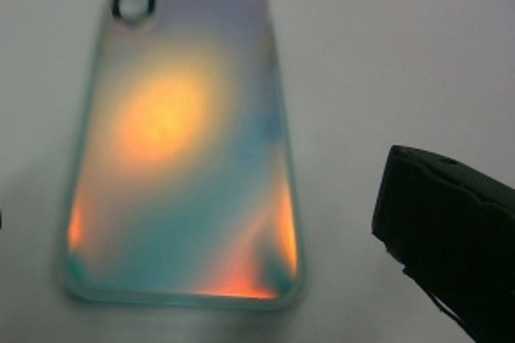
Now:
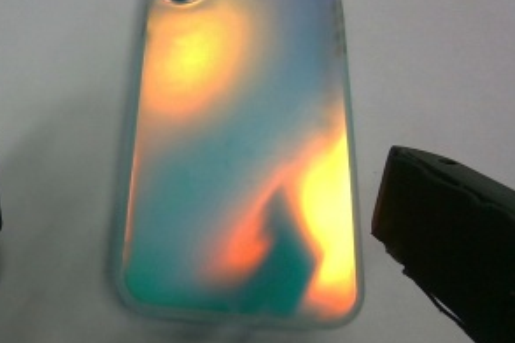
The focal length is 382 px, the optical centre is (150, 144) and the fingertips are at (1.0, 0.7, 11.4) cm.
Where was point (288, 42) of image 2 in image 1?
[226, 63]
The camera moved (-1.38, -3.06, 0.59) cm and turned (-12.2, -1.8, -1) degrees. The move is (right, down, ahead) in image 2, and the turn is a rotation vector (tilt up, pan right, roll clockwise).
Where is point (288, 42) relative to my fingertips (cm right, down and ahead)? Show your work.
Same point in image 1: (226, 63)
Lens distortion: small
With the camera's turn undone = (226, 63) rotated by (12.2, 1.8, 1) degrees = (247, -27)
Disparity in y = -27 - 42 = -69 px
Pixels from centre = -27 - 144 = -171 px
Depth = (focal length * move down - pixels from centre * move ahead) / disparity = (382 * (-3.06) - (-171) * 0.59) / (-69) = (-1168.92 - (-100.89)) / (-69) = -1068.03 / (-69) = 15.5 cm
Right of the camera = (x - centre x) * depth / focal length = (288 - 150) * 15.5 / 382 = 5.6 cm
Down from the camera = (y - centre y) * depth / focal length = (42 - 144) * 15.5 / 382 = -4.1 cm
Offset = (right, down, depth) - fingertips = (5.6, -4.1, 15.5) - (1.0, 0.7, 11.4) = (4.6, -4.8, 4.1) cm
Is that point where the fingertips would close? no
